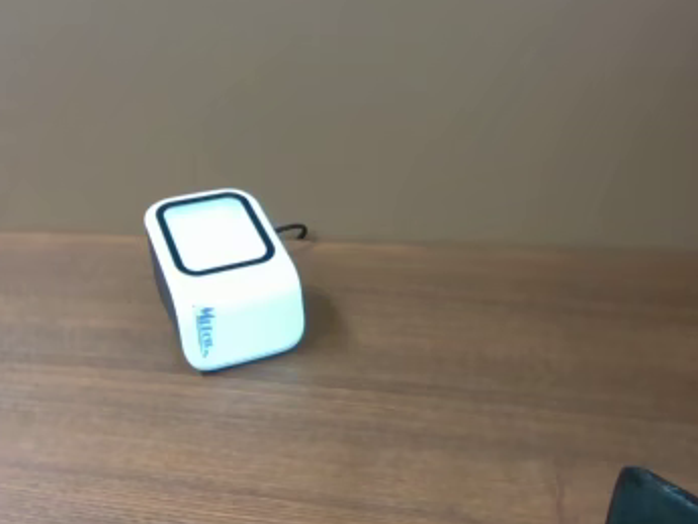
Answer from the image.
Q1. how far away is the surface at x=197, y=112 from the camera in this shot
A) 8.9 cm B) 59.9 cm C) 16.9 cm D) 31.8 cm
A1. B)

Q2. Which is farther away in this picture, the surface at x=688, y=452 or the surface at x=579, y=191?
A) the surface at x=579, y=191 B) the surface at x=688, y=452
A2. A)

Q3. Distance of the surface at x=616, y=264 from the lens?
A) 157.2 cm B) 96.7 cm C) 36.6 cm D) 59.4 cm
A3. D)

Q4. Depth of the surface at x=506, y=288 from the viewer?
A) 251.4 cm B) 25.9 cm C) 55.3 cm D) 117.9 cm
A4. C)

Q5. what is distance of the surface at x=92, y=106 to the camera
A) 60.5 cm B) 20.8 cm C) 42.4 cm D) 29.7 cm
A5. A)

